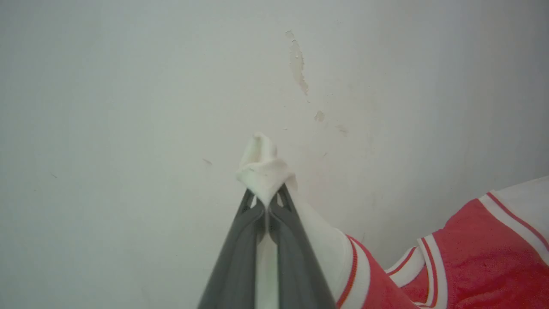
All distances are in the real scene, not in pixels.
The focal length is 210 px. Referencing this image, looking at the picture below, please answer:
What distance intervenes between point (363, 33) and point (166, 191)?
37.4cm

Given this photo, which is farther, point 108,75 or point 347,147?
point 347,147

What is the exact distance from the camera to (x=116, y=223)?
29.6 centimetres

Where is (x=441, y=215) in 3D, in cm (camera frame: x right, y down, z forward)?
(34.5, 13.5, 42.4)

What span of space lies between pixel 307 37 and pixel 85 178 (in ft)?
1.148

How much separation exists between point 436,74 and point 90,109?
1.728 feet

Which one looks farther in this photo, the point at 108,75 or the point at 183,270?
the point at 183,270

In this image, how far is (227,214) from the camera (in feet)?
1.063

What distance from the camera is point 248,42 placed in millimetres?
284

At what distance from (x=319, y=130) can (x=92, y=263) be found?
1.293 feet

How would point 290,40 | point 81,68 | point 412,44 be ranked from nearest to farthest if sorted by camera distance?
point 81,68 → point 290,40 → point 412,44

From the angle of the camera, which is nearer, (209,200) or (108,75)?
(108,75)

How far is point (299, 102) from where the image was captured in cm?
32.0

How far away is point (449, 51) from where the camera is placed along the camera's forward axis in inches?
14.39

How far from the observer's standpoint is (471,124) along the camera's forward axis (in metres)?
0.399

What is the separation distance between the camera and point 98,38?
23.2 centimetres

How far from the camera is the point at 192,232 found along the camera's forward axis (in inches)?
12.59

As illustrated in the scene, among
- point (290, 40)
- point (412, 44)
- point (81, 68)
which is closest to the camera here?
point (81, 68)

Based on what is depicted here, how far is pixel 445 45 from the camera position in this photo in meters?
0.362

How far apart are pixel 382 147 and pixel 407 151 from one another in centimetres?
5.4

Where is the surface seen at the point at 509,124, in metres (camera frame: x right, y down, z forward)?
(0.493, -0.052, 0.418)

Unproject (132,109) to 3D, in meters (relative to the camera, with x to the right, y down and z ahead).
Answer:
(-0.173, -0.049, 0.258)

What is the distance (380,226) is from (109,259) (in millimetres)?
452
